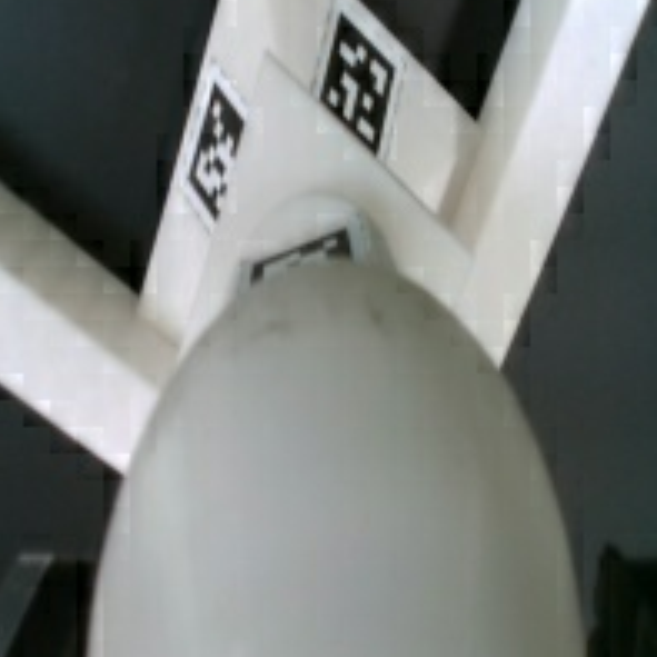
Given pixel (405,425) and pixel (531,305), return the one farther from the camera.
Pixel (531,305).
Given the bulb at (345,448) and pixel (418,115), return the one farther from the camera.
Pixel (418,115).
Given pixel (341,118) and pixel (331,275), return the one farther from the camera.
Pixel (341,118).
